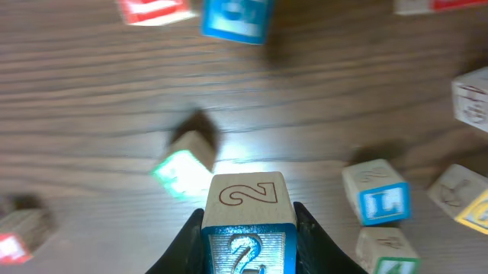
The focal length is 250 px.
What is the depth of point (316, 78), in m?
0.16
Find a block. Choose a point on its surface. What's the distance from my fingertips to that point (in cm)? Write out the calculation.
Where the fingertips would meet: pixel (241, 226), depth ≈ 9.5 cm
Block: pixel (249, 217), depth ≈ 8.1 cm
Forward = object depth - fingertip depth = 8.1 - 9.5 = -1.4 cm
Right of the fingertips ≈ 0.3 cm
Down from the fingertips ≈ -0.8 cm
Straight-line distance = √(forward² + right² + down²) = √((-1.4)² + 0.3² + (-0.8)²) = 1.6 cm
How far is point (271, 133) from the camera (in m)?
0.18
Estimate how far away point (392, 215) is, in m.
0.17
